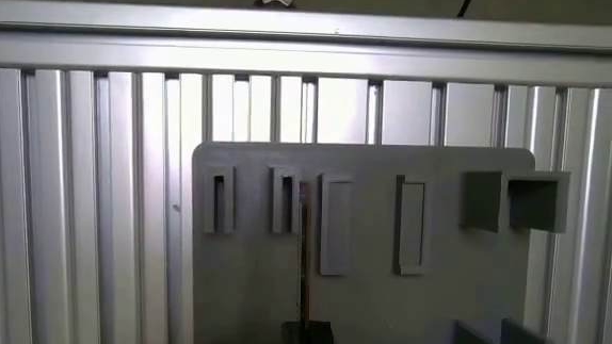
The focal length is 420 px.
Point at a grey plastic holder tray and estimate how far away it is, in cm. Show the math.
Pixel: (421, 227)
Endpoints: (194, 237), (526, 276)
Apparent span = √((526 - 194)² + (276 - 237)²) = 334 px
True span ≈ 20.6 cm
Distance = focal length × true span / apparent span = 420 × 20.6 / 334 = 25.9 cm
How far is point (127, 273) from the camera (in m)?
0.249
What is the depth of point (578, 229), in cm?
26.7
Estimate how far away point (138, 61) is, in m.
0.236
